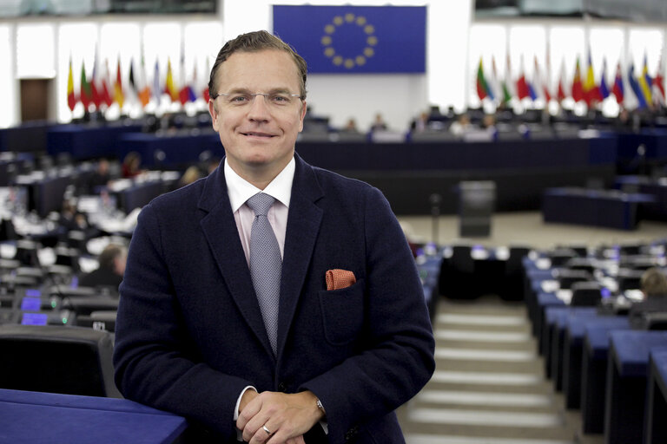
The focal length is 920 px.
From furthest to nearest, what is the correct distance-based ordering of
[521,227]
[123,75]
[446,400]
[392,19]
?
[123,75] > [392,19] > [521,227] > [446,400]

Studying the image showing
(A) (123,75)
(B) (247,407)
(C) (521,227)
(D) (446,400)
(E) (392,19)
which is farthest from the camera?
(A) (123,75)

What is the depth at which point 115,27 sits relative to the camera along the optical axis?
2989 cm

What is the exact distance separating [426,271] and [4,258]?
187 inches

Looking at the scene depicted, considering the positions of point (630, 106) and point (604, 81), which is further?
point (630, 106)

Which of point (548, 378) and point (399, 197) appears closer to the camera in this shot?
point (548, 378)

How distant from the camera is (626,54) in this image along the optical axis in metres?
32.2

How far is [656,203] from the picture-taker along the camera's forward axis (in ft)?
61.0

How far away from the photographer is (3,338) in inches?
84.7

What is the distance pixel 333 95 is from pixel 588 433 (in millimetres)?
22449

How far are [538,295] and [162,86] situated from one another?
2133 cm

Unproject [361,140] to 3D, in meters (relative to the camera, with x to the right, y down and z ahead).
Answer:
(0.55, -1.59, 18.08)

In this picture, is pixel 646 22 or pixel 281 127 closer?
pixel 281 127

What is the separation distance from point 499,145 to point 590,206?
7.07 ft

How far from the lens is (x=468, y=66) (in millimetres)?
29922

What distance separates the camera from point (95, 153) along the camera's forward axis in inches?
895

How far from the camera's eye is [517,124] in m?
24.9

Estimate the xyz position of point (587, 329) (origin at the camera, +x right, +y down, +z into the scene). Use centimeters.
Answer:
(164, 69, 598)

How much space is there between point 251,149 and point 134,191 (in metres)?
12.8

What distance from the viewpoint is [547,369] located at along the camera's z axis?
8938mm

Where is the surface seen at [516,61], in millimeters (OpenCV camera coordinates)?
(6137, -5408, 31016)

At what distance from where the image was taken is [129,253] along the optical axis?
2.11m

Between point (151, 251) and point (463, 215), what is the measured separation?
1499 centimetres
